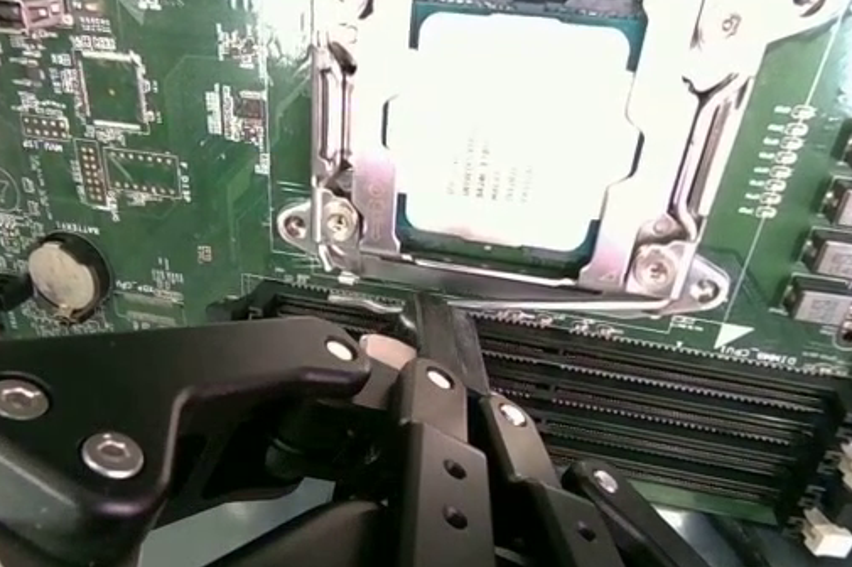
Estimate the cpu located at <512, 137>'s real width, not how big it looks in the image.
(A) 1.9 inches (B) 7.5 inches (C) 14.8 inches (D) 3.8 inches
A

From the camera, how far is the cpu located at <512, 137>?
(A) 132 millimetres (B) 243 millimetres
A

